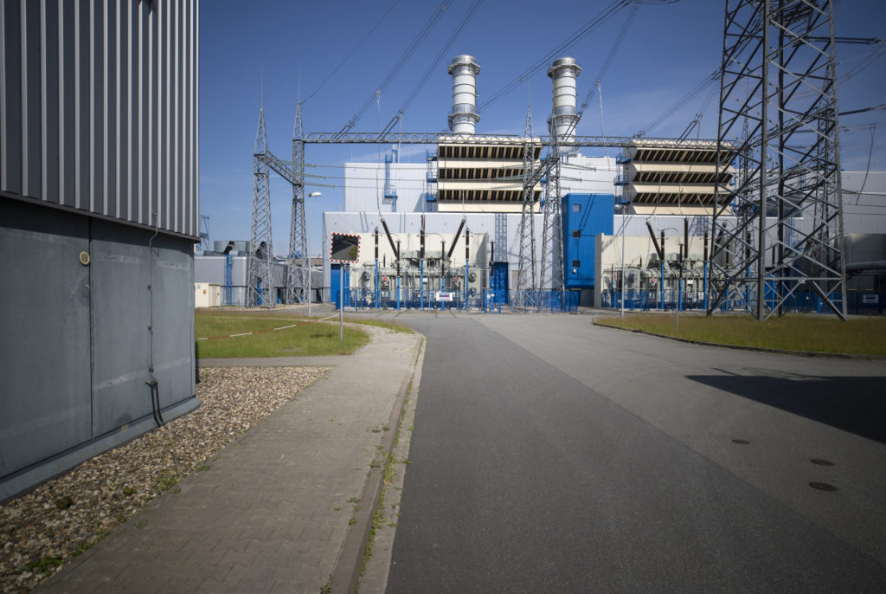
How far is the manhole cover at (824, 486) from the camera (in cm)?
425.0
